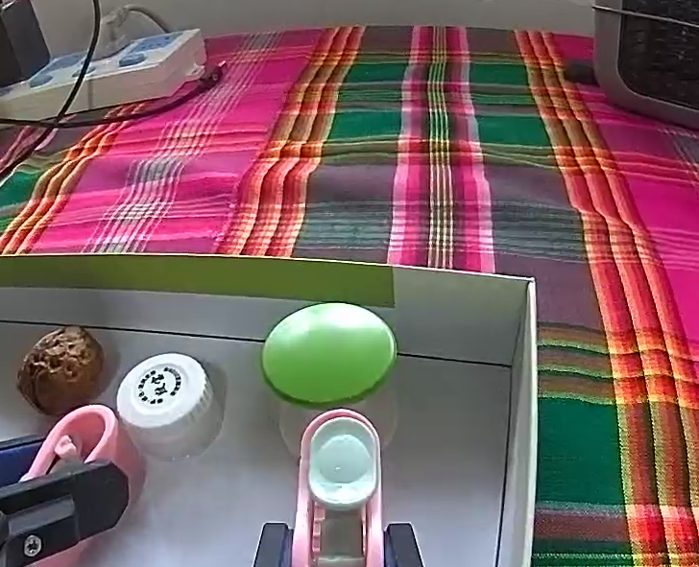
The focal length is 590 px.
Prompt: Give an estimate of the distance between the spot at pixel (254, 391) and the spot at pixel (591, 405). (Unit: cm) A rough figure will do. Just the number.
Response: 10

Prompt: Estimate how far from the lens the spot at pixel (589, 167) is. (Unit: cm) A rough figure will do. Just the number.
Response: 26

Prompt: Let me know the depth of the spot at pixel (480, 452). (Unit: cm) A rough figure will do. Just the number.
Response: 15

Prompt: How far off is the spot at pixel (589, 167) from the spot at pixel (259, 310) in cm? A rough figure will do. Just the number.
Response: 17

